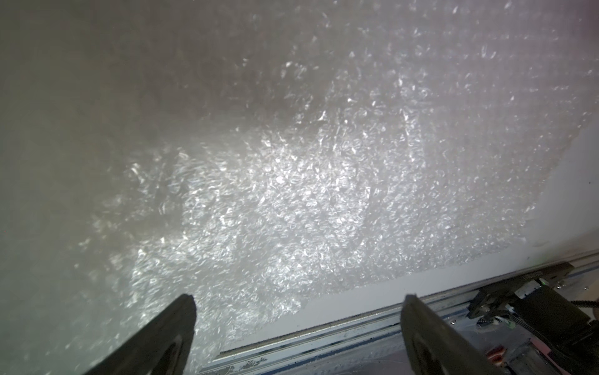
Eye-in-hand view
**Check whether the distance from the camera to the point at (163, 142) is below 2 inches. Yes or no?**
no

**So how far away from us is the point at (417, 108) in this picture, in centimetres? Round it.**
13 centimetres

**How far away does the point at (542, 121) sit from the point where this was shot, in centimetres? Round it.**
17 centimetres

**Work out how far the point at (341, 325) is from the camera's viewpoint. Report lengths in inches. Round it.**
10 inches

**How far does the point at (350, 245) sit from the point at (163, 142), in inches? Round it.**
6 inches

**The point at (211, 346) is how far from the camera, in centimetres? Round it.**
20 centimetres

